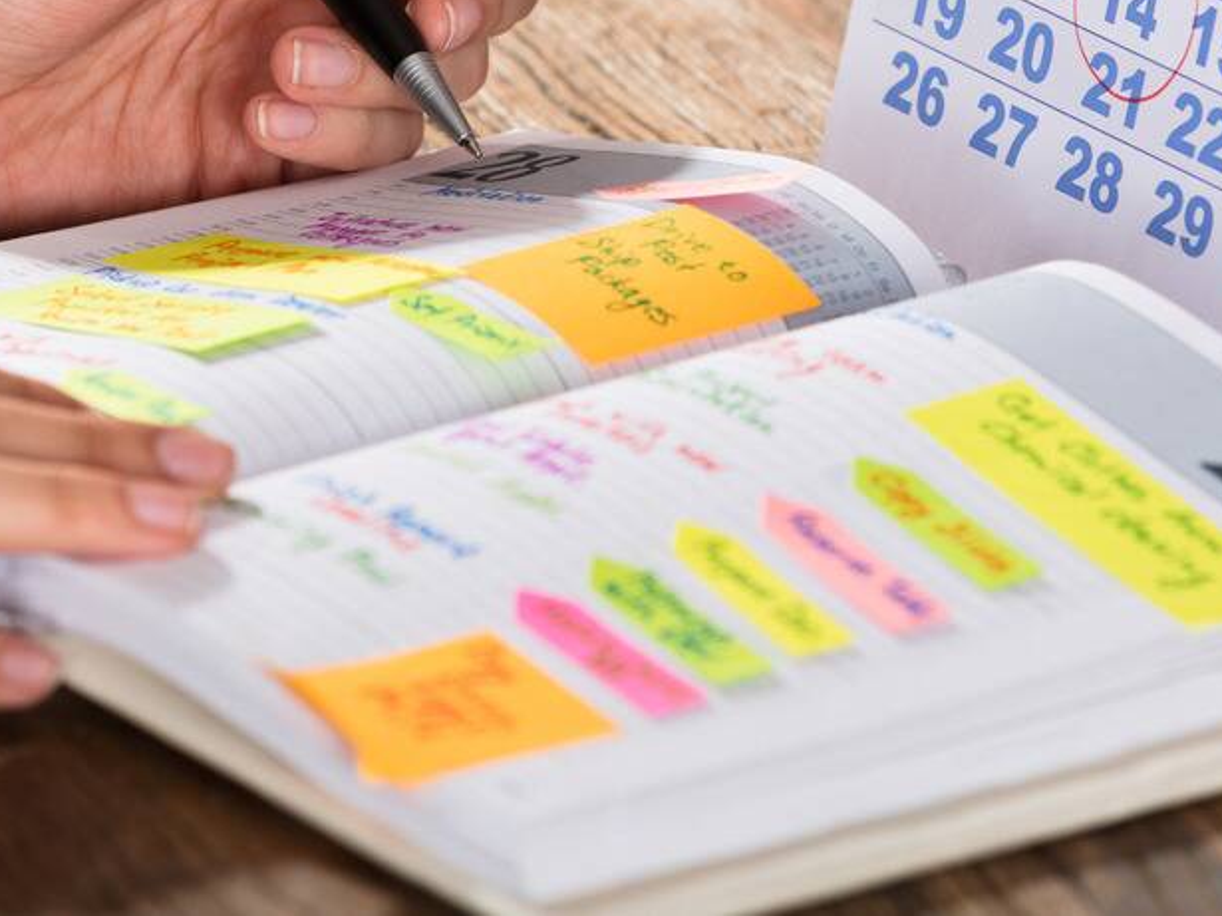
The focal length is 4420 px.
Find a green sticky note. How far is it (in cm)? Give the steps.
Position in the image: (942, 525)
Opposite edges: (855, 463), (1022, 581)
Size in the image = sqrt((1022 - 855)^2 + (581 - 463)^2) = 204 px
Real size: about 2.7 cm
Depth = focal length * real size / size in the image = 4420 * 2.7 / 204 = 58.5 cm
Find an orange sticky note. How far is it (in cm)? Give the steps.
Position in the image: (648, 285)
Opposite edges: (467, 275), (803, 279)
Size in the image = sqrt((803 - 467)^2 + (279 - 275)^2) = 336 px
Real size: about 5.0 cm
Depth = focal length * real size / size in the image = 4420 * 5.0 / 336 = 65.8 cm
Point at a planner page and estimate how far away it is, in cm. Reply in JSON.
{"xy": [801, 579], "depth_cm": 57.0}
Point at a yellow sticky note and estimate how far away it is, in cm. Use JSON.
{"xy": [1105, 503], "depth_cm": 58.8}
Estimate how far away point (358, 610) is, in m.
0.561
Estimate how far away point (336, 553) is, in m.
0.571
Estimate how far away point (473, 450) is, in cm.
59.4
